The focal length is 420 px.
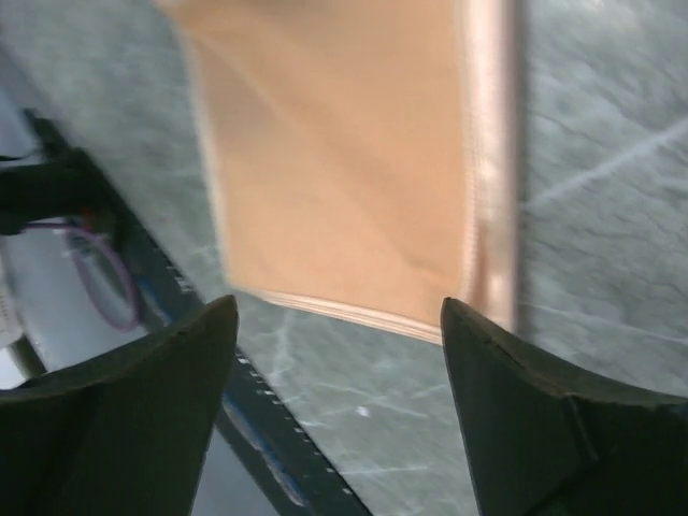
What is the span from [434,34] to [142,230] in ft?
1.194

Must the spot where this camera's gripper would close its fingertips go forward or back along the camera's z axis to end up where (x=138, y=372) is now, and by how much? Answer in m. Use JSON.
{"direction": "back", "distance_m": 0.066}

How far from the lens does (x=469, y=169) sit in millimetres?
209

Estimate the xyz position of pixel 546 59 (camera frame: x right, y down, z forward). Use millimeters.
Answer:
(83, -84, 180)

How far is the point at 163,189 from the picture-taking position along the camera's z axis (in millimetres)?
397

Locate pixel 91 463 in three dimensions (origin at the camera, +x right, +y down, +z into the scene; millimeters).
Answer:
(-43, 34, 69)

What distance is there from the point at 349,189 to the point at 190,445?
0.179m

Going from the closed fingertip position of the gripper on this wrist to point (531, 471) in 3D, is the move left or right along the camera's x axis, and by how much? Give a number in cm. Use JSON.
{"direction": "right", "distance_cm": 3.7}

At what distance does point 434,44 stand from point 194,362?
7.11 inches

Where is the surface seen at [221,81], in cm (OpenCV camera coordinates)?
(-9.4, -12.6, 30.4)

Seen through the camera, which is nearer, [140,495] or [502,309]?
[140,495]

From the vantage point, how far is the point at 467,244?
21.8 centimetres

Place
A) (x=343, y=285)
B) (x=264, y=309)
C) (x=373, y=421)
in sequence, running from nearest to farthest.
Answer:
1. (x=343, y=285)
2. (x=373, y=421)
3. (x=264, y=309)

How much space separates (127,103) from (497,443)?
43.5cm

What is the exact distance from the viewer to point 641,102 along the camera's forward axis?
0.164 meters

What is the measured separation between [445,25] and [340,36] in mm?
64

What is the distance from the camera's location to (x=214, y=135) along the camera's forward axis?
325mm

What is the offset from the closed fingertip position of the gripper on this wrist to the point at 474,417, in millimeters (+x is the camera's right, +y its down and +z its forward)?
(37, 24, -40)

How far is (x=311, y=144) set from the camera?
269 mm

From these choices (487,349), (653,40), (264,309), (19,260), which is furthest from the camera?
(19,260)

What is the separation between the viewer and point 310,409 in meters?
0.345

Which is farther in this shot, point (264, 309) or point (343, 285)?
point (264, 309)

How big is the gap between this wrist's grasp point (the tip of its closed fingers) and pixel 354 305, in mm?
131

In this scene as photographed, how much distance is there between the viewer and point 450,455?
26.7cm

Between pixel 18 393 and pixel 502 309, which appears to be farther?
pixel 502 309

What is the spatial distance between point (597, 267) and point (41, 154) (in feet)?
2.024

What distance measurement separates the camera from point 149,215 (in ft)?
1.399
